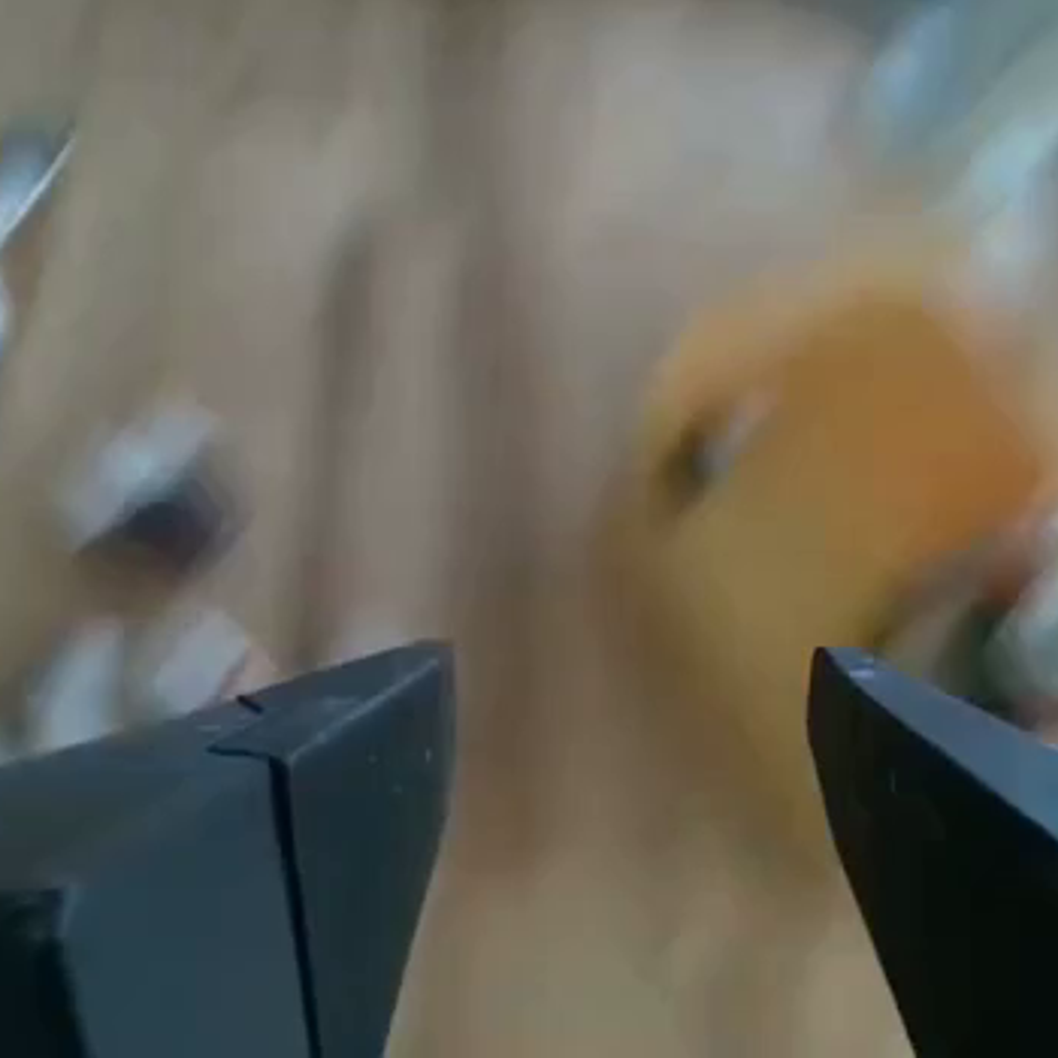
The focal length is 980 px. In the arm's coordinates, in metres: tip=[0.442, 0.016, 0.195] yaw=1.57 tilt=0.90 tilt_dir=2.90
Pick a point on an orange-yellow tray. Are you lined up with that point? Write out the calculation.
Orange-yellow tray: at (835, 454)
Where the gripper would land if lowered straight down: (384, 905)
Gap right in the picture ~ 0.160 m
Gap up in the picture ~ 0.171 m
Picture right, in the arm's axes = (cos(yaw), sin(yaw)) = (cos(1.57), sin(1.57)) = (0.001, 1.000)
Picture up, in the arm's axes = (-sin(yaw), cos(yaw)) = (-1.000, 0.001)
Move = gap right * picture right + gap up * picture up = 0.160 * (0.001, 1.000) + 0.171 * (-1.000, 0.001) = (-0.171, 0.160) m
New position = tip + move = (0.442, 0.016) + (-0.171, 0.160) = (0.271, 0.176) m
Length of the move = sqrt((-0.171)**2 + 0.160**2) = 0.234 m
Lined up (within 0.02 m)? 0.234 >= 0.02, so no
